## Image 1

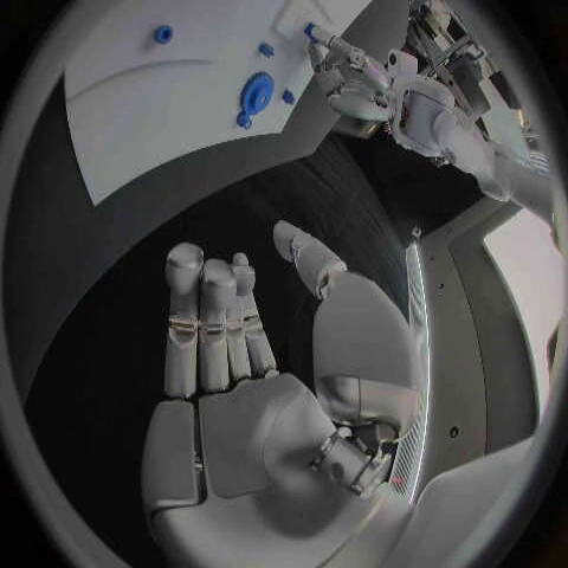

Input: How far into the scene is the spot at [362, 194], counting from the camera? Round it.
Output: 188 cm
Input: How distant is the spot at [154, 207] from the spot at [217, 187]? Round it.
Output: 15 cm
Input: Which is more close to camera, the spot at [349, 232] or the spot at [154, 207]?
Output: the spot at [154, 207]
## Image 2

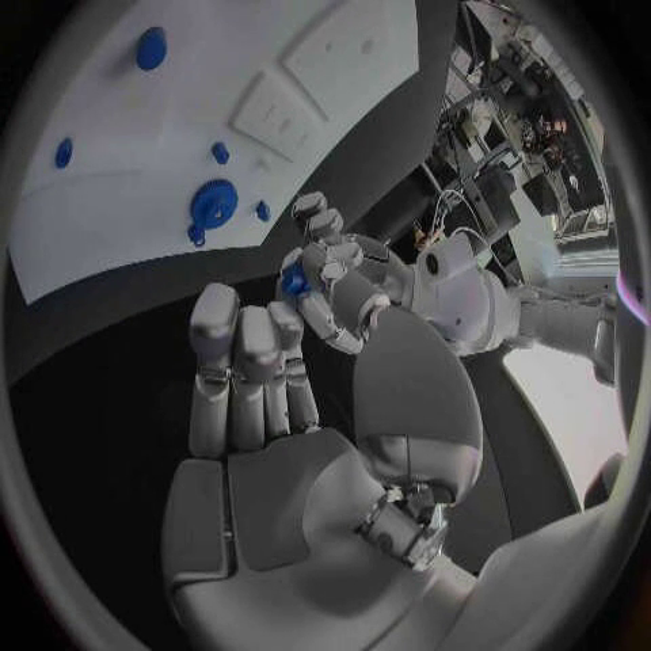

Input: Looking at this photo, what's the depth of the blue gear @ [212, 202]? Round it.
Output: 17 cm
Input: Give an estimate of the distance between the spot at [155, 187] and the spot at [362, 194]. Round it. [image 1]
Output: 232 cm
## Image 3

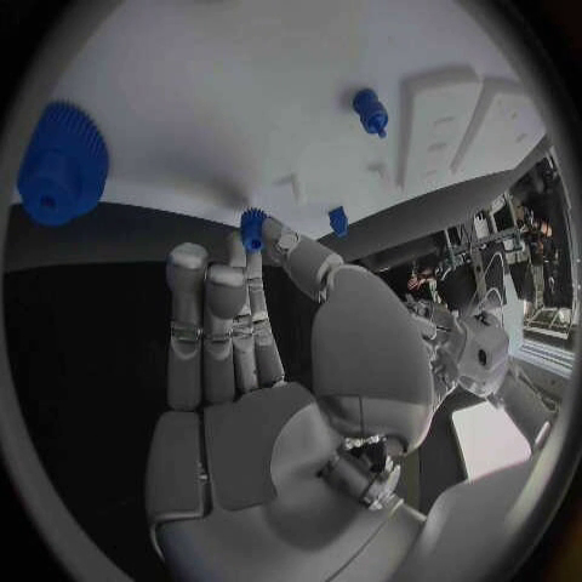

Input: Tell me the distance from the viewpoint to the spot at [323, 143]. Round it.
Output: 8 cm
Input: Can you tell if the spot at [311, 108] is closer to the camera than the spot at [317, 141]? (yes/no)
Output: yes
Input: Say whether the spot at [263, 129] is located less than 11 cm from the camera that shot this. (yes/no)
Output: yes
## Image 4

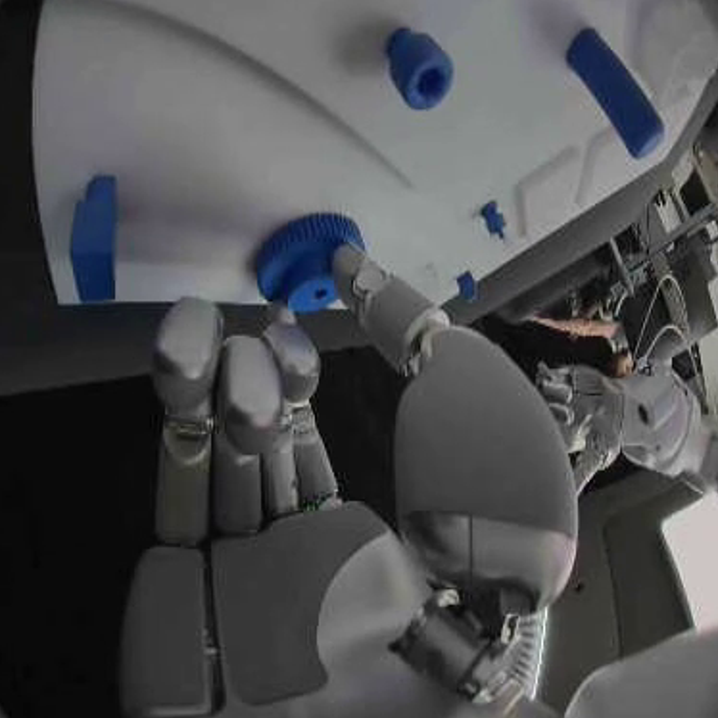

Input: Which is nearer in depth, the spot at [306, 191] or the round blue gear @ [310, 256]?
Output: the spot at [306, 191]
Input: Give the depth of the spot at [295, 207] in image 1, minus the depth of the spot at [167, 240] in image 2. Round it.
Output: 77 cm
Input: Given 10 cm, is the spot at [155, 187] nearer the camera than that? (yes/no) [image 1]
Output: no
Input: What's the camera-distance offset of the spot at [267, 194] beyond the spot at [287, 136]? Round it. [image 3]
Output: 5 cm
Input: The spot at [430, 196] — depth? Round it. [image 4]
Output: 13 cm
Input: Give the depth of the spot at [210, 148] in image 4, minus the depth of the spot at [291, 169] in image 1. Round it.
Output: -99 cm
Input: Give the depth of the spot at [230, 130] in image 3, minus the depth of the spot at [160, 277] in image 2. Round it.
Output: -15 cm
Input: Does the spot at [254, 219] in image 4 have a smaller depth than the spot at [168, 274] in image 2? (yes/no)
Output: yes
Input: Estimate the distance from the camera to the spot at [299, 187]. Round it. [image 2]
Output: 27 cm
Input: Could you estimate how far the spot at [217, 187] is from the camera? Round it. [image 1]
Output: 31 cm
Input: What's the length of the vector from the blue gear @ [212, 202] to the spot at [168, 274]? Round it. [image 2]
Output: 13 cm
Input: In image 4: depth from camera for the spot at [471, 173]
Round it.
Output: 12 cm
